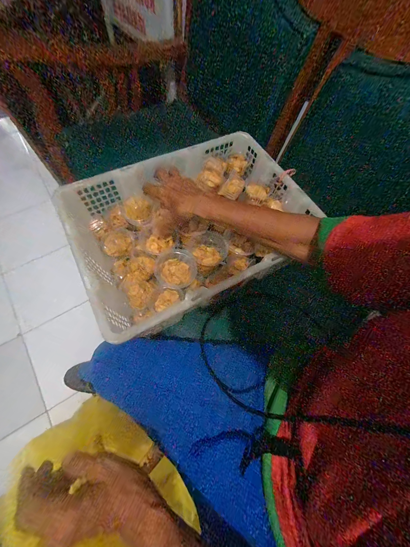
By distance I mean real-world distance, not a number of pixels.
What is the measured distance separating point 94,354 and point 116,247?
229 mm

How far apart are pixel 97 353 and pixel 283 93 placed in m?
0.612

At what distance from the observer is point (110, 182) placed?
18.76 inches

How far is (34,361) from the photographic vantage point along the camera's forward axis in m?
0.832

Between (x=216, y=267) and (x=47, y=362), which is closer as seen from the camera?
(x=216, y=267)

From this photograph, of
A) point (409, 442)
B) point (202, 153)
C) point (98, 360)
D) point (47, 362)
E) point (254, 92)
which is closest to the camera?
point (409, 442)

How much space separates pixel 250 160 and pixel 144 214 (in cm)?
30.7

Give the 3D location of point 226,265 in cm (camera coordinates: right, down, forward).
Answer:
(4.8, -1.9, 49.1)

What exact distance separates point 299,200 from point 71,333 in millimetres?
1025

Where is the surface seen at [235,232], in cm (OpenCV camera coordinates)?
(7.3, -9.8, 51.0)

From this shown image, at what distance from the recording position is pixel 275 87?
16.32 inches

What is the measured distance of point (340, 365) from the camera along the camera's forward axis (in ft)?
1.145

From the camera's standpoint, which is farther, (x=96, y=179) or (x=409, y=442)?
(x=96, y=179)

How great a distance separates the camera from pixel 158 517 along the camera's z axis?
24.4 centimetres

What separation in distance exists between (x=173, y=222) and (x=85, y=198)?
200 millimetres

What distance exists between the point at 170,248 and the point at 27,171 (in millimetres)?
1274

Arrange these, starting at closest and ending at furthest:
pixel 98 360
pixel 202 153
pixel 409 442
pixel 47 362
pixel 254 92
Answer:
pixel 409 442 < pixel 98 360 < pixel 254 92 < pixel 202 153 < pixel 47 362

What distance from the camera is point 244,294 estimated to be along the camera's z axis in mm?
421

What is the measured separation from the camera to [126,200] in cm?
47.7

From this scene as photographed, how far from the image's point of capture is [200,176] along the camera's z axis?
0.512m

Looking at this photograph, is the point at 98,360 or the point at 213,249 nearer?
the point at 98,360

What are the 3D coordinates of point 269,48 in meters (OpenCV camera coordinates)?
(0.104, -0.360, 0.344)

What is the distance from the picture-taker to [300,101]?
422 mm
